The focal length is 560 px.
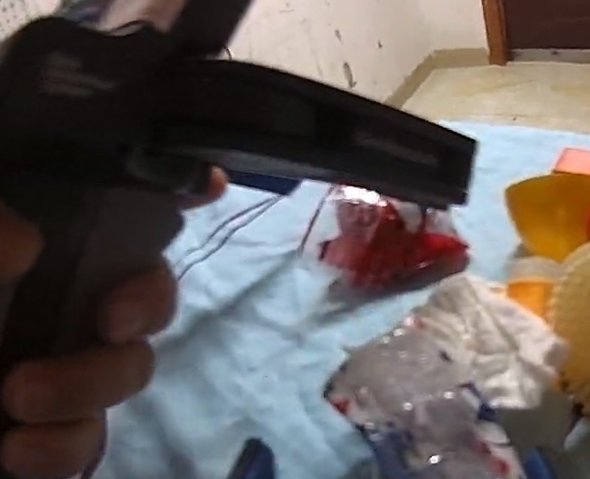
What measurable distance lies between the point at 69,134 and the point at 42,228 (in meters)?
0.033

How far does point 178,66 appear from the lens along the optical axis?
0.377 ft

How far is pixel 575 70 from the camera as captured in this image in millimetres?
2144

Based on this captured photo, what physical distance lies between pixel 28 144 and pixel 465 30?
103.15 inches

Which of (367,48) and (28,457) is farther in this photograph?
(367,48)

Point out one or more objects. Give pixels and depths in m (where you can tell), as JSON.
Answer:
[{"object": "crumpled clear printed wrapper", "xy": [444, 470]}, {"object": "white tissue", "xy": [498, 343], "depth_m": 0.139}]

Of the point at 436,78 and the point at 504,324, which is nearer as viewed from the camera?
the point at 504,324

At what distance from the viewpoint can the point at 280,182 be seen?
0.880 ft

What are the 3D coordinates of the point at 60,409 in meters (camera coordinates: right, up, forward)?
(-0.060, -0.039, 0.126)

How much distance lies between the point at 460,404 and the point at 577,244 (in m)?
0.118

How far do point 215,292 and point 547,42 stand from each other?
97.49 inches

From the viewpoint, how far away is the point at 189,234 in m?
0.320

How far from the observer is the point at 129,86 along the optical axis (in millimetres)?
108

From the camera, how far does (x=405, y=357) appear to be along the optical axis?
116 mm

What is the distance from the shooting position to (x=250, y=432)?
0.190m

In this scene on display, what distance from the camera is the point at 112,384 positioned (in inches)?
5.43

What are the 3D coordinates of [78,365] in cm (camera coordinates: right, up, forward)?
(-5.5, -3.0, 13.2)

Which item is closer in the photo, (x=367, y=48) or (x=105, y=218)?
(x=105, y=218)
